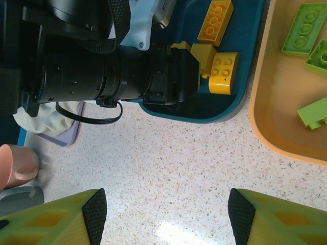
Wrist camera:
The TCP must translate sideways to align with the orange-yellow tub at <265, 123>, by 12 cm to the right.
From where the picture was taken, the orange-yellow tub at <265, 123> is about 25 cm away.
